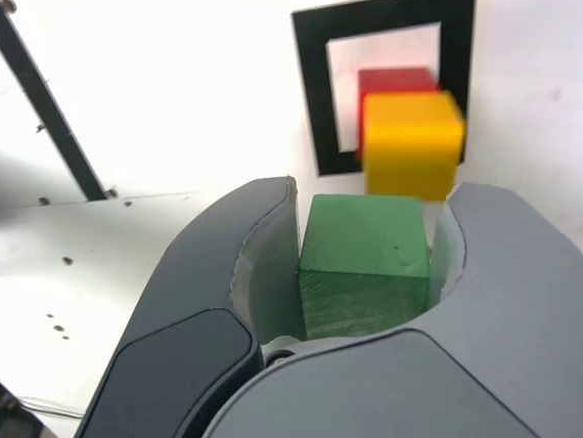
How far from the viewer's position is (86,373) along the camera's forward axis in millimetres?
489

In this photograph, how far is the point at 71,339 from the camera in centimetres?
44.9

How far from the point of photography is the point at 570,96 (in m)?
0.226

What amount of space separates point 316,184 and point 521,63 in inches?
5.62

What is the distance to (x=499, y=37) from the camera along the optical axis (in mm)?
213

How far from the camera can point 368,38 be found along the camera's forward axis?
0.222 m

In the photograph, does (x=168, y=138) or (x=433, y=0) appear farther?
(x=168, y=138)

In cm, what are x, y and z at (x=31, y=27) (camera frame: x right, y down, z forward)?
(-16.0, -11.8, 24.4)

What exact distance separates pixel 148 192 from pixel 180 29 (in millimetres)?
127

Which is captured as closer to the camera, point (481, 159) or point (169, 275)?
point (169, 275)

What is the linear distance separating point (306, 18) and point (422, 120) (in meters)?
0.097

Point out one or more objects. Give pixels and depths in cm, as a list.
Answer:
- red cube (392, 81): 21.1 cm
- yellow cube (411, 142): 17.1 cm

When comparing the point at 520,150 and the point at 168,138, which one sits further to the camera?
the point at 168,138

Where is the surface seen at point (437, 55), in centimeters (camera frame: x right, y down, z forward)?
(8.2, -9.2, 22.3)

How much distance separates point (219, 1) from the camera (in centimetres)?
22.1

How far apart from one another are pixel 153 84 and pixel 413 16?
162mm

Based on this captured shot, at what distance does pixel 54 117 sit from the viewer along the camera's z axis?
27.9 centimetres

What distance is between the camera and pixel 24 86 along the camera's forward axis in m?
0.268
